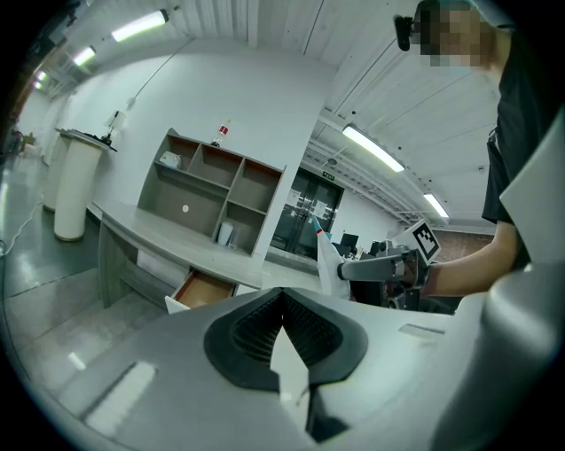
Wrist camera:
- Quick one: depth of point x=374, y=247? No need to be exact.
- About 2347 millimetres from the camera.
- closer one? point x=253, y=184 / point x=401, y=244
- point x=401, y=244
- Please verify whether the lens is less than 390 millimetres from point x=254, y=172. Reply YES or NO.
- NO.
